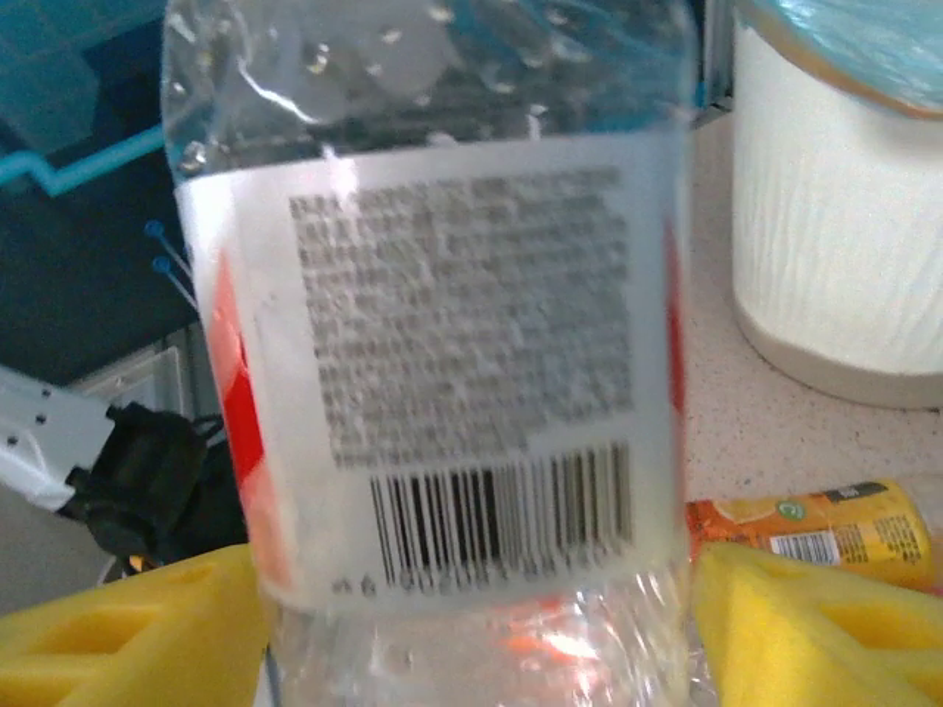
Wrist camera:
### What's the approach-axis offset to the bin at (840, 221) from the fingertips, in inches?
10.0 in

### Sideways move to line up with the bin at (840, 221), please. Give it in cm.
Right by 20.4 cm

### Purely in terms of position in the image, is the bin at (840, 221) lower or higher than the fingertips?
Higher

